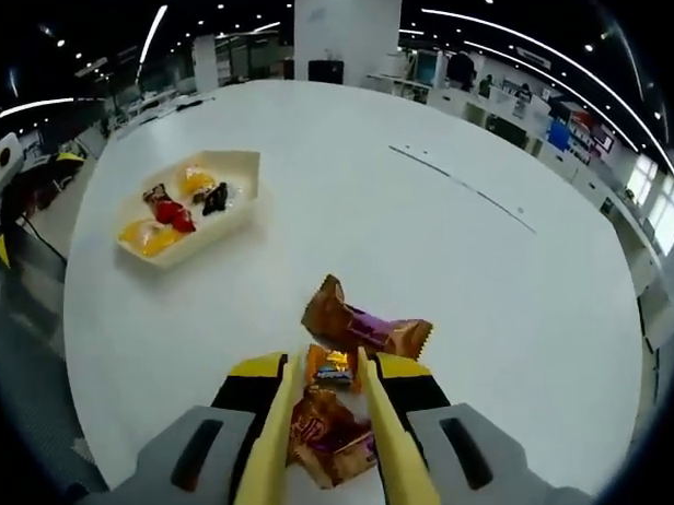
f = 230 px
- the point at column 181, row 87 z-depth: 348.5 centimeters
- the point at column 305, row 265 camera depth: 19.8 centimeters
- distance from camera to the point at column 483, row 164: 39.6 centimeters
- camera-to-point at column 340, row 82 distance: 218.3 centimeters
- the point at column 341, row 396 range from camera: 12.6 centimeters
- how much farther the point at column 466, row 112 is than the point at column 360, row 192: 134.4 centimeters
